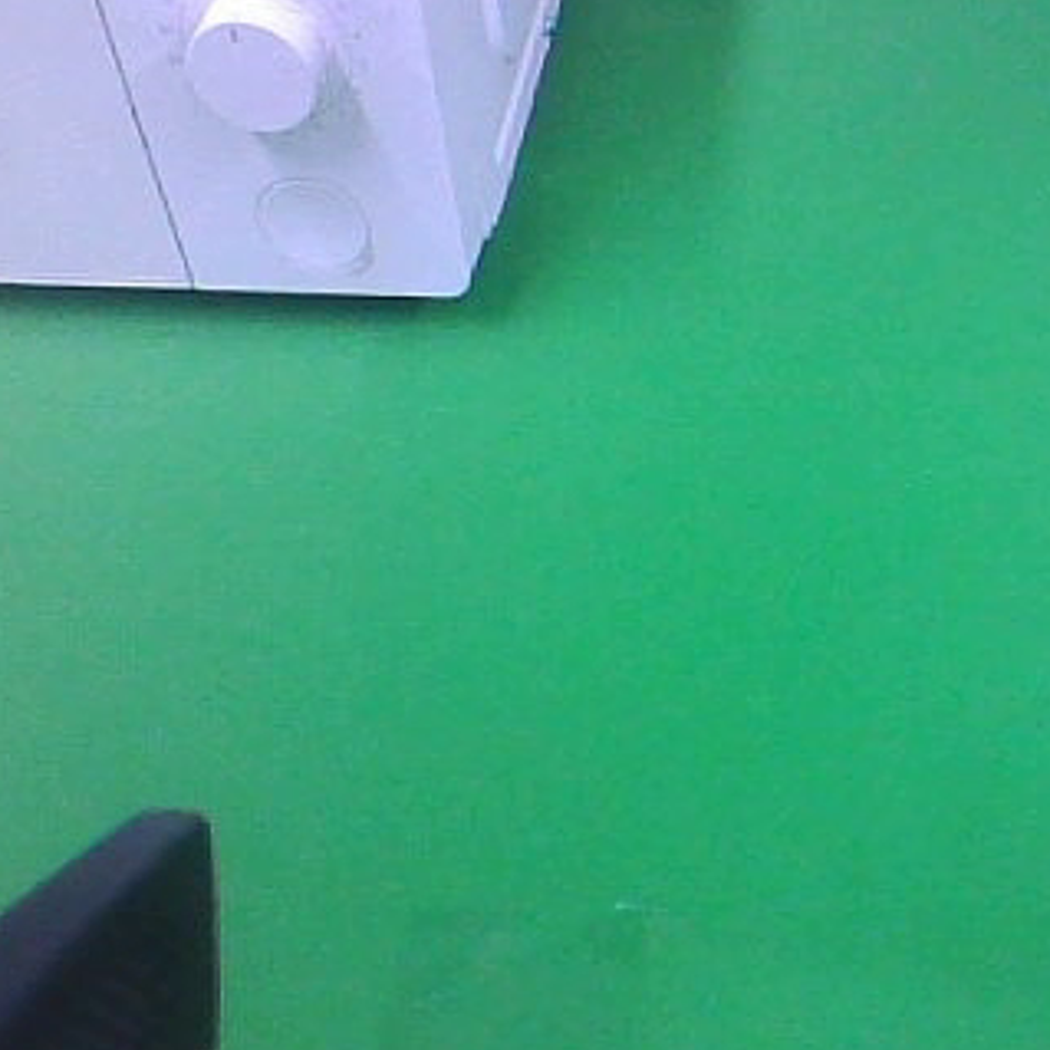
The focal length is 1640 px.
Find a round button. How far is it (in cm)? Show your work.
Position in the image: (258, 57)
Edges: (200, 30), (317, 88)
Span in the image = √((317 - 200)² + (88 - 30)²) = 131 px
Actual span ≈ 3.4 cm
Depth = focal length × actual span / span in the image = 1640 × 3.4 / 131 = 42.6 cm
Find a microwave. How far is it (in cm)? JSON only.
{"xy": [172, 34], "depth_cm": 46.5}
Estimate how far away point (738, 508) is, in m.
0.479
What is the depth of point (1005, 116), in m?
0.603
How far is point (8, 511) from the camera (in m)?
0.487
